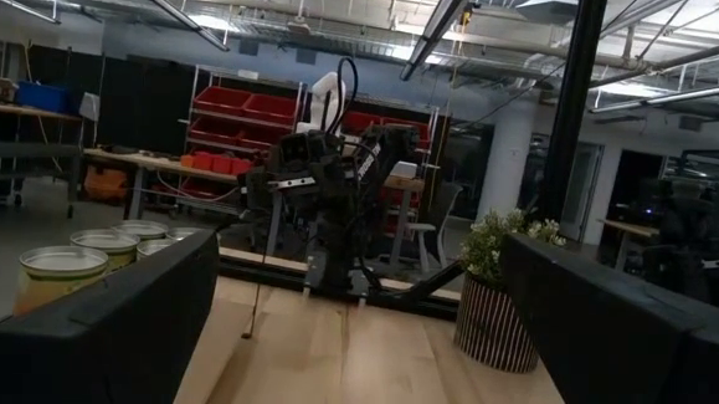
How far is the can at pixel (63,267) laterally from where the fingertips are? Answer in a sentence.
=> The left-right offset of the can at pixel (63,267) with respect to the end effector is 0.237 metres left.
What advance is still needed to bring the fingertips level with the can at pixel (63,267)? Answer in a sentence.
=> Depth-wise, along the approach, the can at pixel (63,267) lies in front of the fingers by 0.194 metres.
